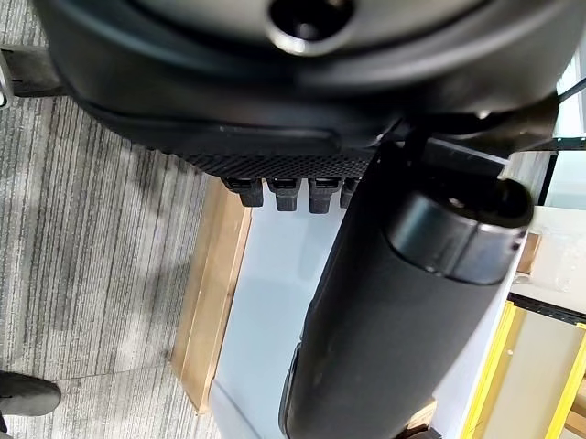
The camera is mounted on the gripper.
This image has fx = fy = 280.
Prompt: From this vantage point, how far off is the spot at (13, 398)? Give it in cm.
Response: around 44.6 centimeters

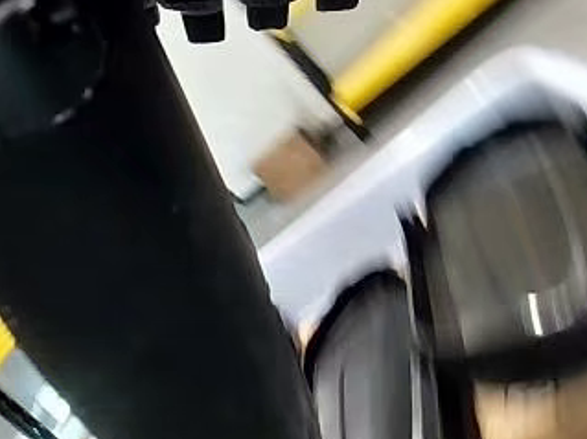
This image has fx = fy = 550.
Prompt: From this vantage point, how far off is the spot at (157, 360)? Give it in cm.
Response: around 7.3 centimeters

